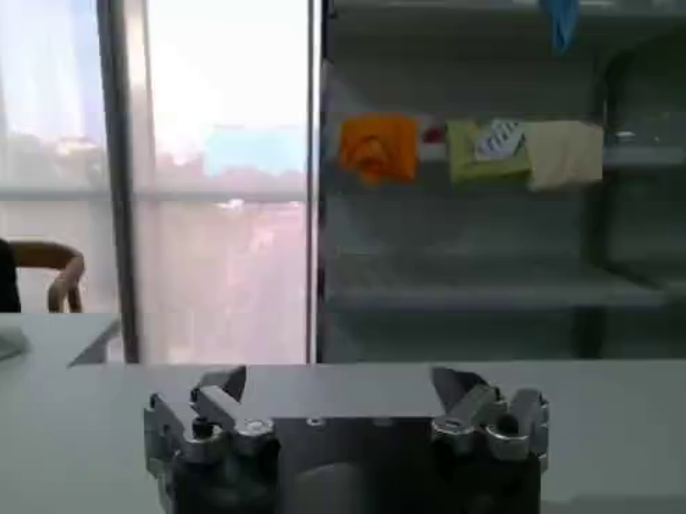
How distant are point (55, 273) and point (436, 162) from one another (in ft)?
4.652

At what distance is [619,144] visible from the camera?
1.498 metres

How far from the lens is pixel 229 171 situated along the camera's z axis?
163.8cm

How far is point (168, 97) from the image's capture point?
1578 mm

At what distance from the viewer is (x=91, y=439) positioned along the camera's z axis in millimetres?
426

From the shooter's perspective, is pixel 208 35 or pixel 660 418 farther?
pixel 208 35

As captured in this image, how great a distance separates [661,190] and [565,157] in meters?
0.624

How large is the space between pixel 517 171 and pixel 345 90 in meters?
0.601

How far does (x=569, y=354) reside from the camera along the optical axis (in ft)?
5.340

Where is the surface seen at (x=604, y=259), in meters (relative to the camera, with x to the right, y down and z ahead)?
(0.847, 0.007, 1.552)

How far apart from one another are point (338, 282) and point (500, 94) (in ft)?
2.678

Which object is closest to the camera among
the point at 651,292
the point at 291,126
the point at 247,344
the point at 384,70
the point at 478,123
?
the point at 478,123

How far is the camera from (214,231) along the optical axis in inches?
66.08

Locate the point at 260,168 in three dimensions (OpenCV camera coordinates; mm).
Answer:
(-298, -317, 1641)

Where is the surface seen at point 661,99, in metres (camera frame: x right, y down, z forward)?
(0.943, -0.467, 1.432)

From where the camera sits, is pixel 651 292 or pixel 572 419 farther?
pixel 651 292

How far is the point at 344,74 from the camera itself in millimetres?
1423

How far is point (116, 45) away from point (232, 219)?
0.711 m

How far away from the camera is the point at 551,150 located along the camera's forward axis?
1.132 metres

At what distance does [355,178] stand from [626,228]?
89.7 cm

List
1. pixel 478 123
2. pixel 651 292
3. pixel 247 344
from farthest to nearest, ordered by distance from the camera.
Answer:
pixel 247 344
pixel 651 292
pixel 478 123

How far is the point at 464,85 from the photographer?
4.824 feet

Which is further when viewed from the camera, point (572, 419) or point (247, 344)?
point (247, 344)
